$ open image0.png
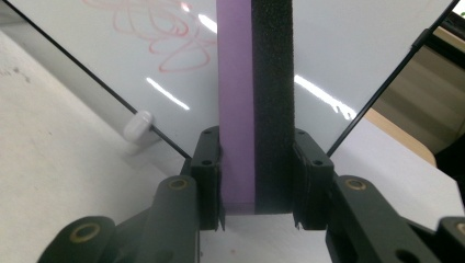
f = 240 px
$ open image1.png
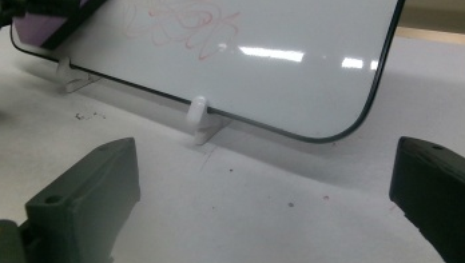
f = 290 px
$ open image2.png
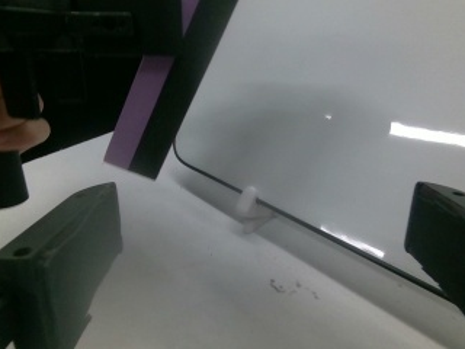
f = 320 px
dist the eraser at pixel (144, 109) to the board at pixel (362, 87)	134 mm
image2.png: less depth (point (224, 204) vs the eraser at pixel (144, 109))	the eraser at pixel (144, 109)
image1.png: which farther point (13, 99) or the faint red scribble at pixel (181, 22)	point (13, 99)
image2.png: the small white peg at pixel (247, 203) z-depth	230 mm
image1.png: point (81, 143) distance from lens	230 mm
